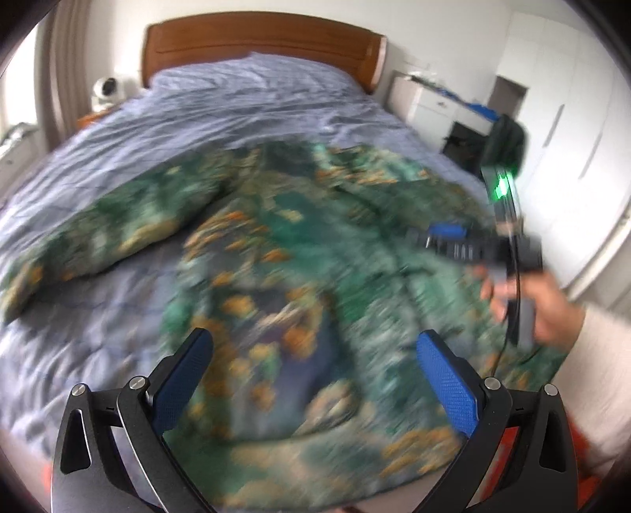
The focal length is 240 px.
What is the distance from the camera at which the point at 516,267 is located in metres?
0.164

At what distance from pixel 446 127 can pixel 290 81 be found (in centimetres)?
123.0

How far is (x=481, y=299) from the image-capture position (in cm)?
26.7

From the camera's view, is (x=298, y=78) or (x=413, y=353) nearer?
(x=413, y=353)

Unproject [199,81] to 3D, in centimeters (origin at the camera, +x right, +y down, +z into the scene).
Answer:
(-64.4, -101.3, 98.3)

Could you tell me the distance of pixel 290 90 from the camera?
106.3cm

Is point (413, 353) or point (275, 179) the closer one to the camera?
point (413, 353)

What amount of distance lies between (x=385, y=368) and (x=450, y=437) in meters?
0.095

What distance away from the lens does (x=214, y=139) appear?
18.51 inches

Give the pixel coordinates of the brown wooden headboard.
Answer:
(260, 43)

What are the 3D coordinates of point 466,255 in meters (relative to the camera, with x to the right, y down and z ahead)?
(0.150, -0.005, 0.204)

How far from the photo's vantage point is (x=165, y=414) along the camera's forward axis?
0.197 ft

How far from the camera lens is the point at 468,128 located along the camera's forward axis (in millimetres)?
1502

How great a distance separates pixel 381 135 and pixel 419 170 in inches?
13.78

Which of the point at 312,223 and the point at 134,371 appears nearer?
the point at 134,371

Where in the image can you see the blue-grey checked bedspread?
(245, 103)

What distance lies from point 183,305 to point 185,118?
2.281 ft

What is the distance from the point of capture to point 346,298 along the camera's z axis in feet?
0.801

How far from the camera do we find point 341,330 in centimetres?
21.9
